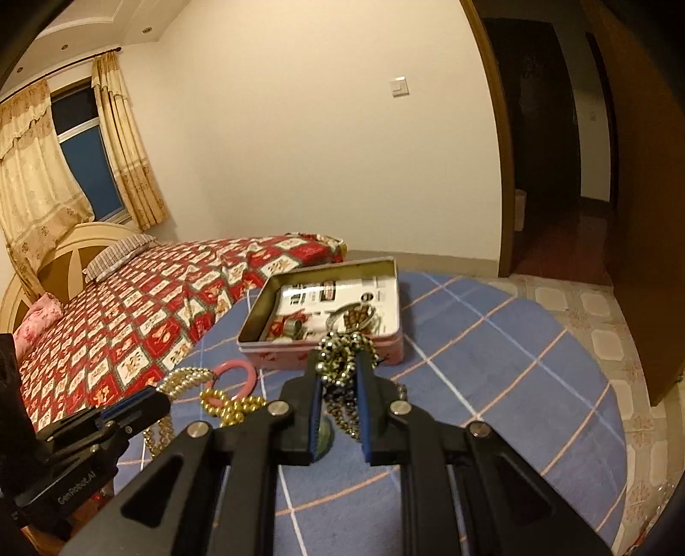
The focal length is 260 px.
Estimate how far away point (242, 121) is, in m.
1.469
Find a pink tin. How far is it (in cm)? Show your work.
Pixel: (265, 325)
Edges: (244, 323), (399, 310)
Apparent size = √((399 − 244)² + (323 − 310)²) = 156 px
Actual size ≈ 20.8 cm
Distance = focal length × actual size ÷ apparent size = 260 × 20.8 ÷ 156 = 34.7 cm
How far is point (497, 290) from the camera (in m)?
0.309
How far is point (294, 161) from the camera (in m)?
1.495
